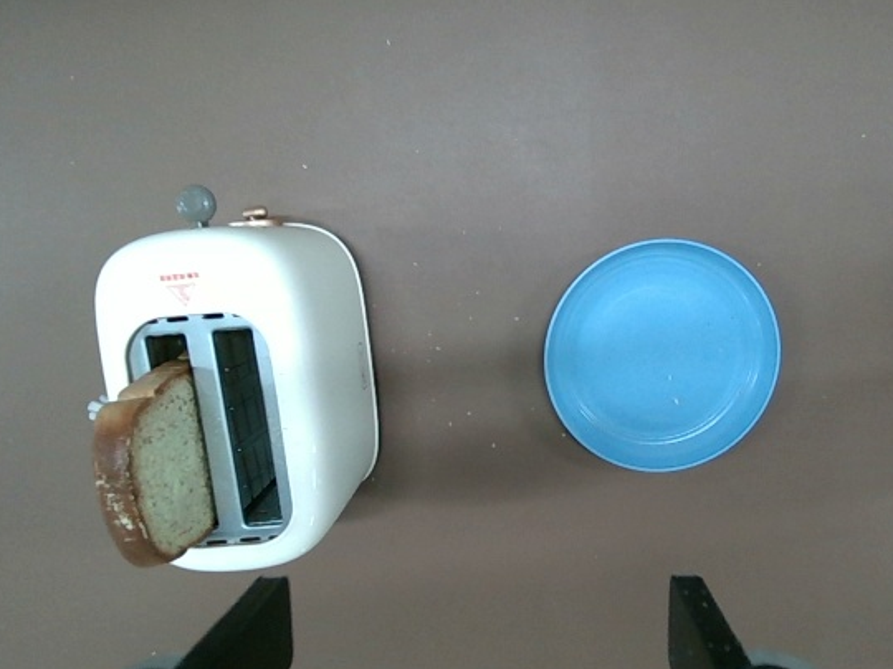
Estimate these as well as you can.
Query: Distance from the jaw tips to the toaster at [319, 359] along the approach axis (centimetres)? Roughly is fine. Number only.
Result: 26
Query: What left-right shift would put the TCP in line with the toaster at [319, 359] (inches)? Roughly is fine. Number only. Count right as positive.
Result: -5
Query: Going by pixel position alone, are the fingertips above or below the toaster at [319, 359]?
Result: below
